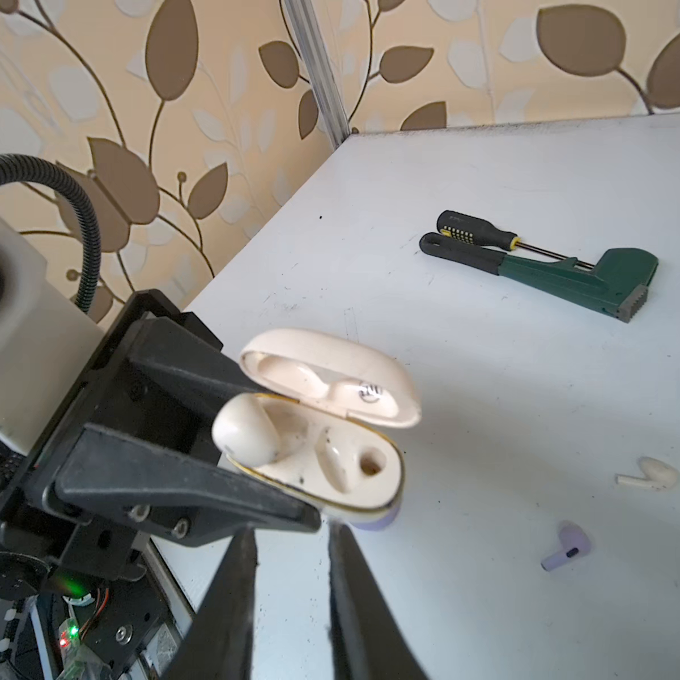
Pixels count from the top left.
Advance the TCP 0.2 m along its approach direction: would it remain short of the lilac earbud seen at 570,543? (yes/no) No.
do i go right to grab the white earbud seen at 655,474? (yes/no) Yes.
Would the white earbud seen at 655,474 remain out ahead of the end effector after it moves 0.06 m forward? (yes/no) Yes.
